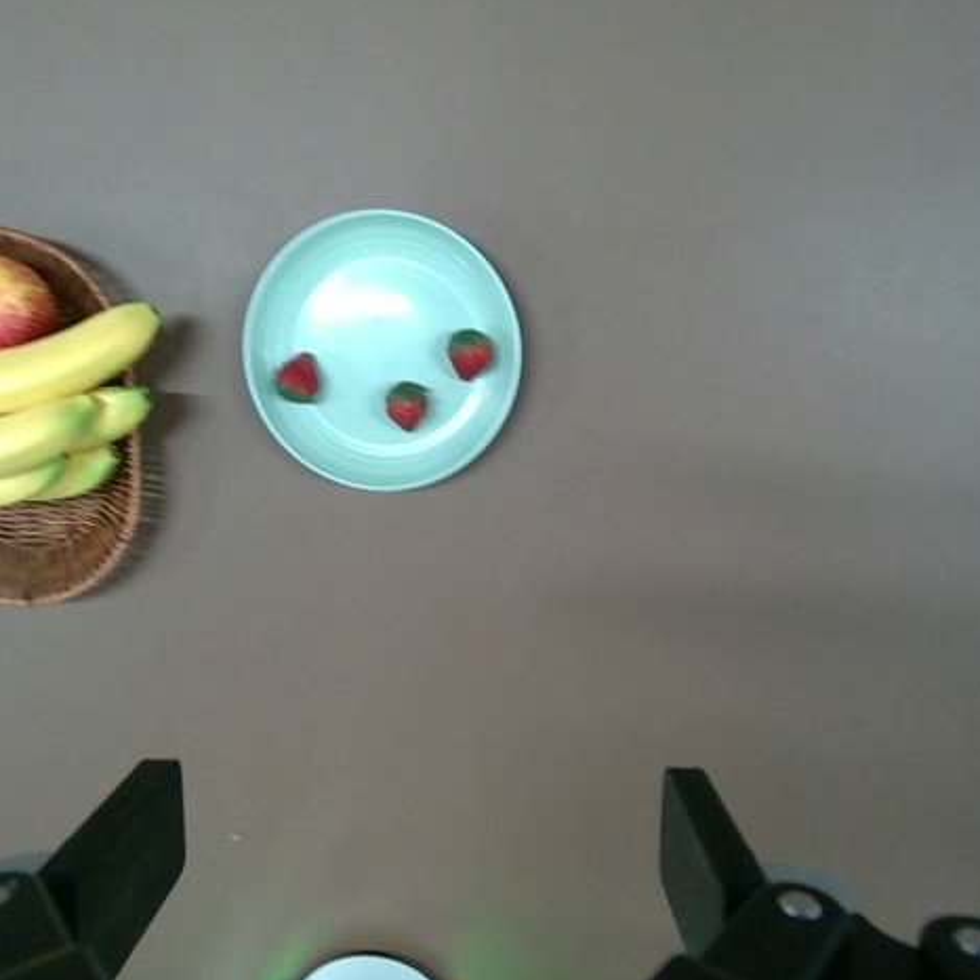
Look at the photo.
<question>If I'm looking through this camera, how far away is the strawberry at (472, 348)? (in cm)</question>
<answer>Around 57.2 cm.</answer>
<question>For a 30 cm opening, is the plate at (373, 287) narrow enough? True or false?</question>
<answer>true</answer>
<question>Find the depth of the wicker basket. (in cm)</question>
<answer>Depth: 63.8 cm.</answer>
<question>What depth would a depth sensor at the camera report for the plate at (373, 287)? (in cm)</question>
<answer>Estimated at 59.1 cm.</answer>
